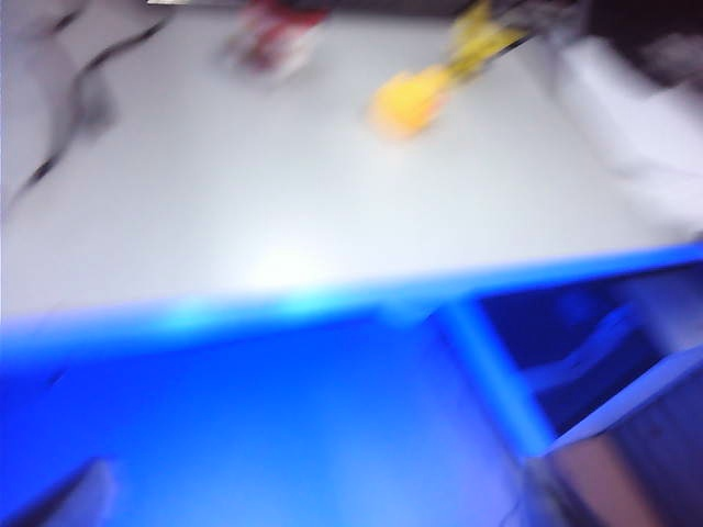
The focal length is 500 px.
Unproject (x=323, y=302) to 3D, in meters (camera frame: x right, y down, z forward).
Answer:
(-0.021, 0.021, 0.278)

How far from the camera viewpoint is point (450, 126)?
446 mm

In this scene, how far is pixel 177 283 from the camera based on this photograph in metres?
0.253

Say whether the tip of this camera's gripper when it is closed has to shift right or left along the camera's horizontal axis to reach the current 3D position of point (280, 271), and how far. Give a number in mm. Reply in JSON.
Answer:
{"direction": "left", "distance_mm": 36}

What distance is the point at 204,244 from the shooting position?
275 mm

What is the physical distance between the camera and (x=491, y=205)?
1.259ft

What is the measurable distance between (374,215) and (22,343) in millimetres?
206

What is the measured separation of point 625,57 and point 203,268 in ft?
2.263

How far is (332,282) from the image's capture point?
284 mm

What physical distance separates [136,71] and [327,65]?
16.6 centimetres

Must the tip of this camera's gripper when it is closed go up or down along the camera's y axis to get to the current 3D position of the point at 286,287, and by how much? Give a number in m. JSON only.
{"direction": "up", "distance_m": 0.026}

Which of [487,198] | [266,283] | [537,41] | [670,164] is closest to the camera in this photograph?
[266,283]

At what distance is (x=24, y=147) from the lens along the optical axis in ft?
0.904

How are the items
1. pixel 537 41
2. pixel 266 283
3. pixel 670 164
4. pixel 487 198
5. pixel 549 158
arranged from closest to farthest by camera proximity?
1. pixel 266 283
2. pixel 487 198
3. pixel 549 158
4. pixel 670 164
5. pixel 537 41

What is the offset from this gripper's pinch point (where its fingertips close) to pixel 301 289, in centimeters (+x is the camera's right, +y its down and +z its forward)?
(-2.4, -2.4, 18.0)

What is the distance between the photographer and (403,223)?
33.8 cm

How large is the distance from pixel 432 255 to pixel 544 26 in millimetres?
553

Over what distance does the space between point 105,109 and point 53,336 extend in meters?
0.169

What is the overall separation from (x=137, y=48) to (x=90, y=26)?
0.130 feet

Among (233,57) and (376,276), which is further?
(233,57)

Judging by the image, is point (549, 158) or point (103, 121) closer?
point (103, 121)

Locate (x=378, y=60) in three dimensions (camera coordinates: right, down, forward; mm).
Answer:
(17, -199, 488)

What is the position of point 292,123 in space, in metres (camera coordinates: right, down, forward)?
(-0.051, -0.106, 0.375)

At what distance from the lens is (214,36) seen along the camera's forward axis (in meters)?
0.423

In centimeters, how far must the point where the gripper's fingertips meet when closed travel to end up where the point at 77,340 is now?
17.1

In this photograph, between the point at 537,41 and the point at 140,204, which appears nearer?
the point at 140,204

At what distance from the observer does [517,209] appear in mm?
392
